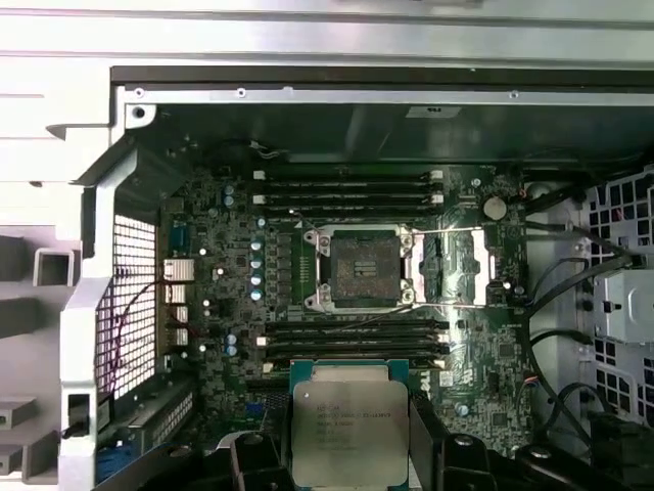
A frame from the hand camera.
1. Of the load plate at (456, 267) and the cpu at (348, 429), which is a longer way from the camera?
The farther one is the load plate.
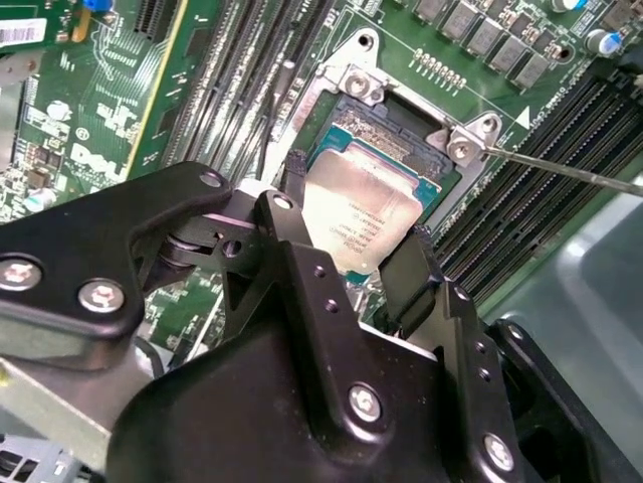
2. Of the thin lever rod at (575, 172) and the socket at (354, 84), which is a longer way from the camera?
The farther one is the socket.
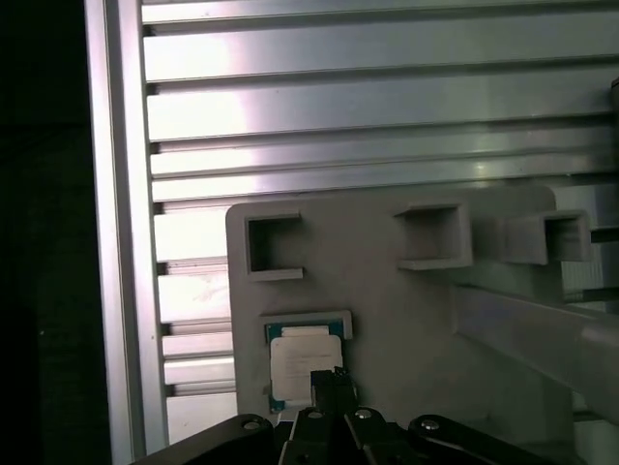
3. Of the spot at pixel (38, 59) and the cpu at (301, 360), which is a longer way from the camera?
The farther one is the spot at pixel (38, 59).
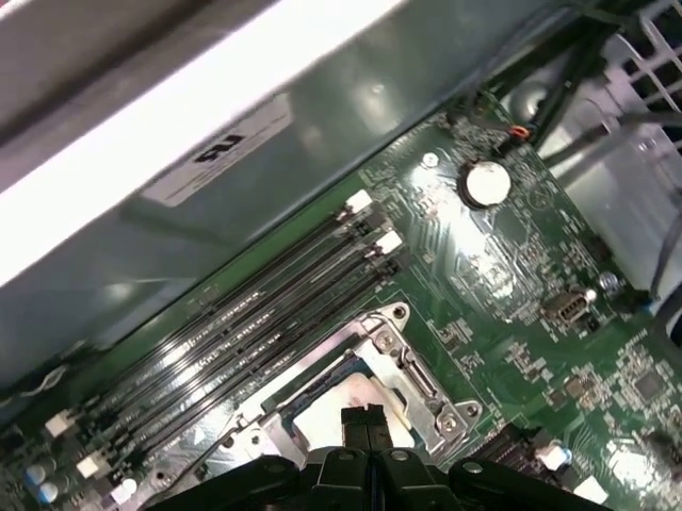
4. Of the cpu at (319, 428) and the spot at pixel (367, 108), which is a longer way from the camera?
The farther one is the cpu at (319, 428).
